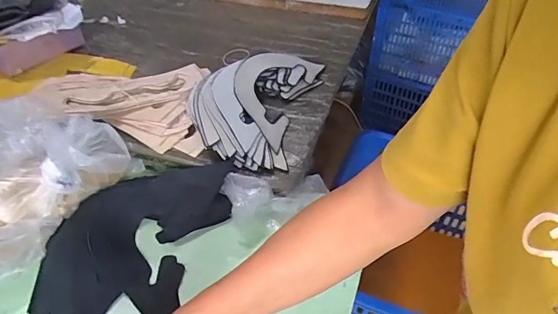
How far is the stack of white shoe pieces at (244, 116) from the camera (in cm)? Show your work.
Endpoints: (198, 83), (322, 83)
Real size ≈ 20.6 cm
Apparent size = 322 − 198 = 124 px
Focal length ≈ 420 px
Distance from the camera = focal length × real size / apparent size = 420 × 20.6 / 124 = 69.8 cm
